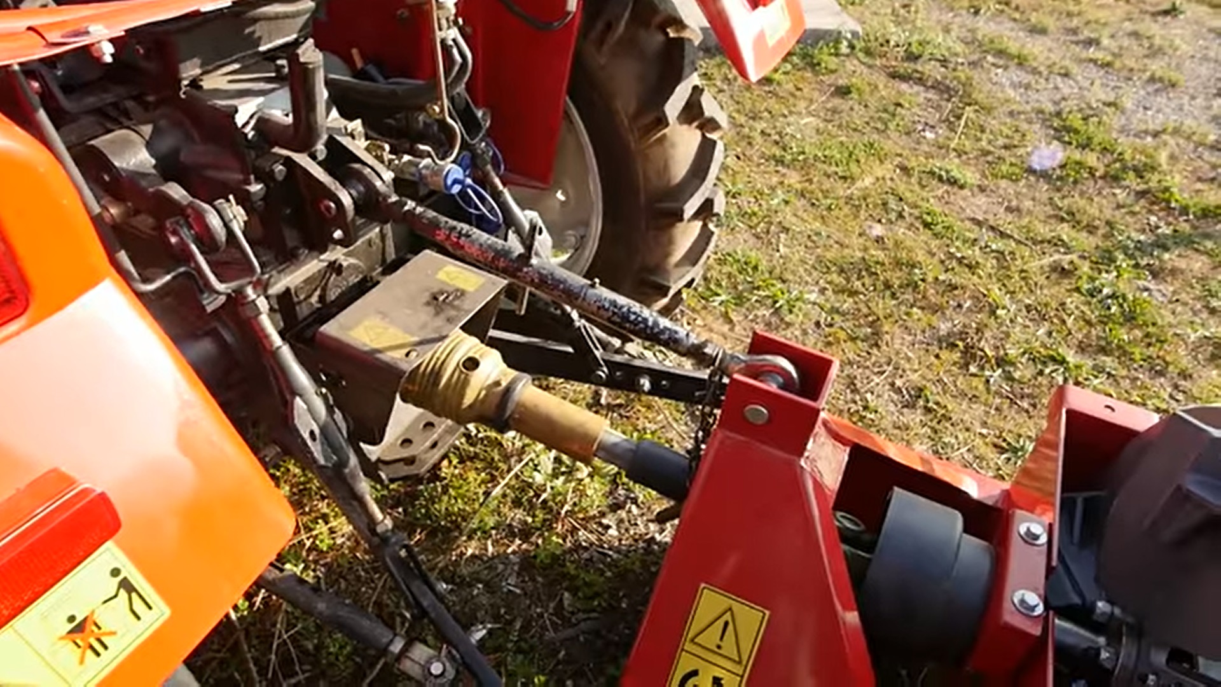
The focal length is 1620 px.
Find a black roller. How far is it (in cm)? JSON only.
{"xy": [924, 583], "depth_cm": 188.8}
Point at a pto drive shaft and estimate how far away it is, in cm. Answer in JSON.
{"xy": [531, 412], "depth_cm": 201.9}
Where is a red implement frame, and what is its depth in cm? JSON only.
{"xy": [804, 554], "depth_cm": 182.4}
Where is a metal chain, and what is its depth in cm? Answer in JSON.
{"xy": [707, 416], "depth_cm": 202.4}
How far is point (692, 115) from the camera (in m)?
2.58
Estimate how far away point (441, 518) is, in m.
2.58
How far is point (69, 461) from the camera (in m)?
1.59
